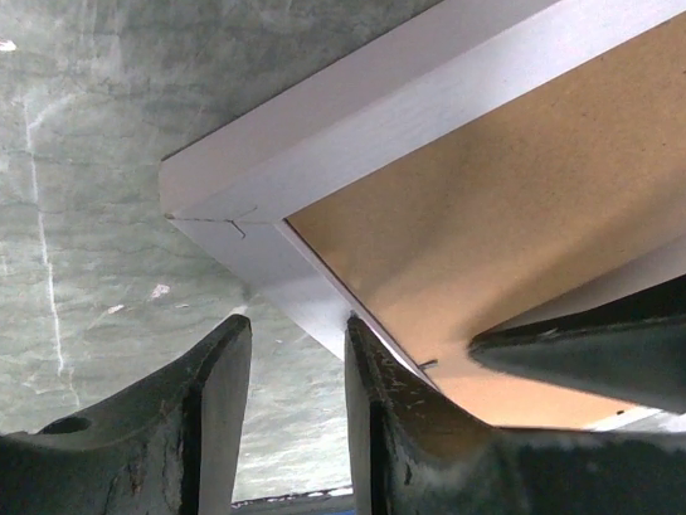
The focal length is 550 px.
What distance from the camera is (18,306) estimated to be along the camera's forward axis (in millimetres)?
129

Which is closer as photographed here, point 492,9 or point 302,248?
point 492,9

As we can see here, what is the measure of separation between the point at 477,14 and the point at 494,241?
68 millimetres

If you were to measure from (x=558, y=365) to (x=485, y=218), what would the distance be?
0.074 metres

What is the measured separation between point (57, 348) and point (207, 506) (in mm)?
83

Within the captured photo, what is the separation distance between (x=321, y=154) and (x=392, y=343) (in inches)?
3.70

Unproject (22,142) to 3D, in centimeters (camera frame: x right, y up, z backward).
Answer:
(-5.8, 2.1, -9.5)

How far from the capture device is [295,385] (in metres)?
0.210

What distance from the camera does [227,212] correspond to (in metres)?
0.105

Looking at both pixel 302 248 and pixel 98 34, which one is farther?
pixel 302 248

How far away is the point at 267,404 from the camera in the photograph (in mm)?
218

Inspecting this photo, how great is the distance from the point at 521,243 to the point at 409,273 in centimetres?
3.2

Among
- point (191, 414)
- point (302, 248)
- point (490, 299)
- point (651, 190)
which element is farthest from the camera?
point (490, 299)

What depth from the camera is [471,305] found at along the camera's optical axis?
0.172m

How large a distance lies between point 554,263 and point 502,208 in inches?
1.58

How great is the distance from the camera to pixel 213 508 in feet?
0.320

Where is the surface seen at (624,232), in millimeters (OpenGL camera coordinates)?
(81, 7, -159)

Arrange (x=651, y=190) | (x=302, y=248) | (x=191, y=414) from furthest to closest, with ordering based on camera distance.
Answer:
1. (x=651, y=190)
2. (x=302, y=248)
3. (x=191, y=414)

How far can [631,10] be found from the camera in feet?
0.298

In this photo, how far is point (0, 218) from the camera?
0.107 metres

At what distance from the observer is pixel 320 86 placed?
0.098 metres

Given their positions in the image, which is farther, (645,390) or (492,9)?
(645,390)

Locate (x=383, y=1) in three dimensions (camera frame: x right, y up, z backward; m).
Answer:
(0.007, 0.044, -0.093)
